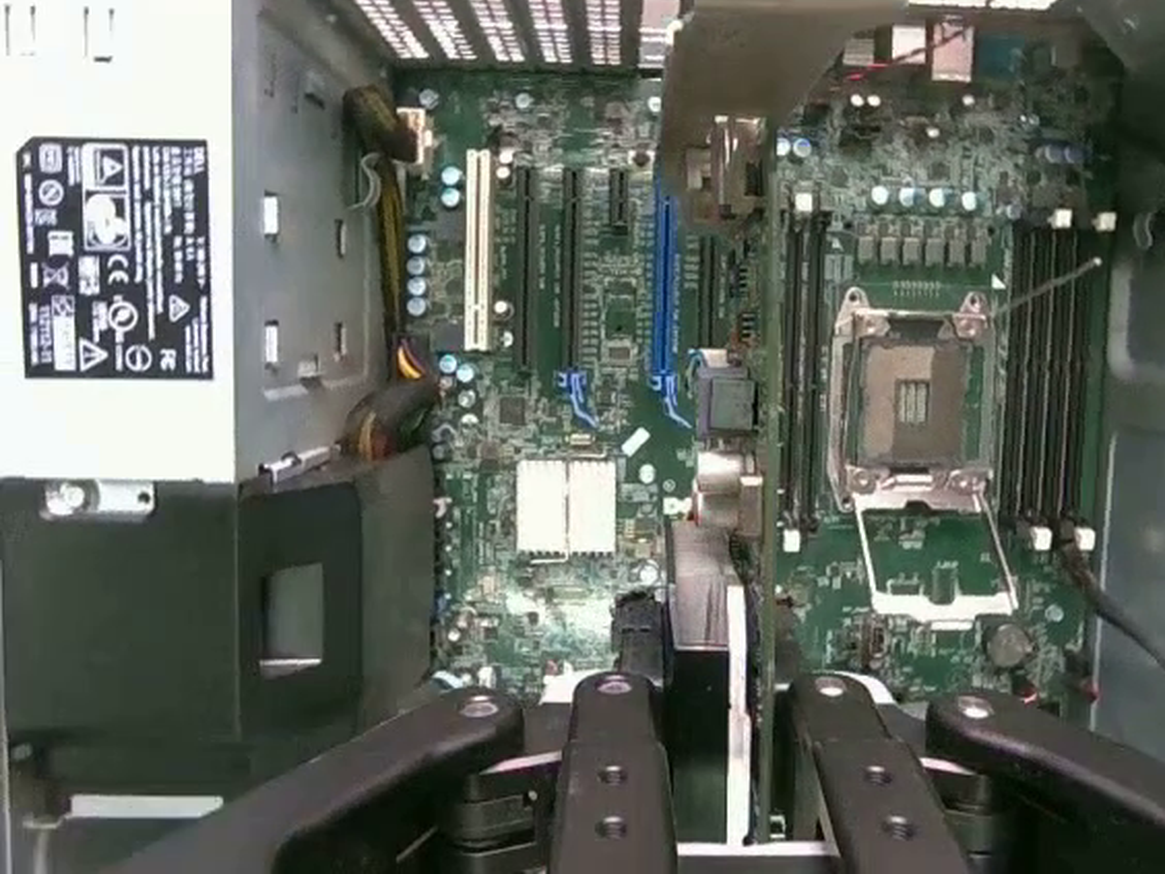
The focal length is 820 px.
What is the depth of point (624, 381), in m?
0.369
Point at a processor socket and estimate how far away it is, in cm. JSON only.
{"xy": [911, 403], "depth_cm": 37.4}
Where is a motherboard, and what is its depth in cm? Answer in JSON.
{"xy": [581, 315], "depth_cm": 36.5}
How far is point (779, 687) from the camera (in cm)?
11.6
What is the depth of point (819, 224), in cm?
36.4
